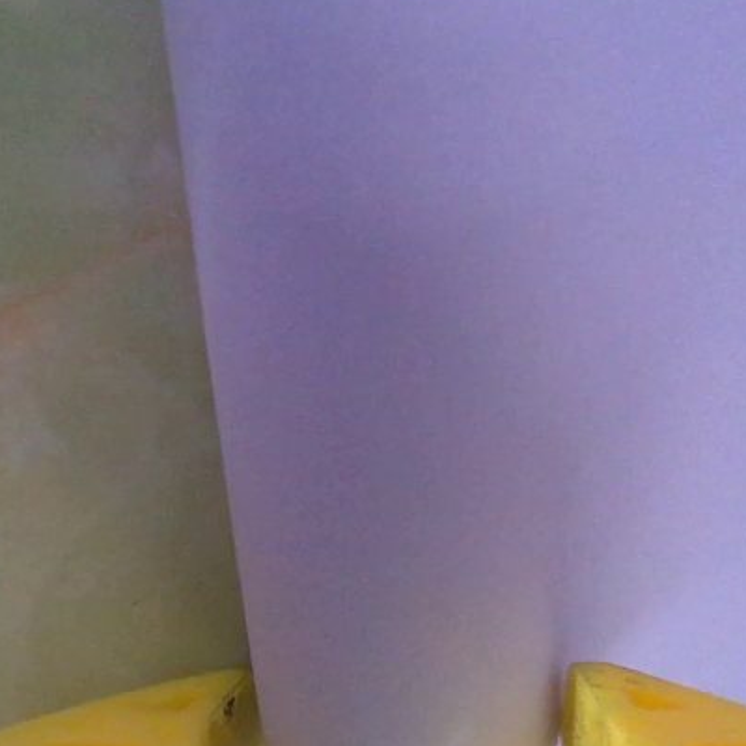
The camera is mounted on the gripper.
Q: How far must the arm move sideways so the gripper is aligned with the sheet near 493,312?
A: right 0.9 centimeters
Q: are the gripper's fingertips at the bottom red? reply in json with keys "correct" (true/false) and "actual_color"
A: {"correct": false, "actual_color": "yellow"}
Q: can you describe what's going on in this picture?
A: a plain, pale purple-looking surface, like a sheet of paper or smooth panel, fills most of the view. to its left is a dull greenish-grey surface with a faint orange streak, and two yellow gripper tips poke in at the bottom corners.
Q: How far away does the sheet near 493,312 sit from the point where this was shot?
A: approximately 8.3 centimeters
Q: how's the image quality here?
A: it's a bit grainy and soft, with dim, uneven lighting and a purple tint.
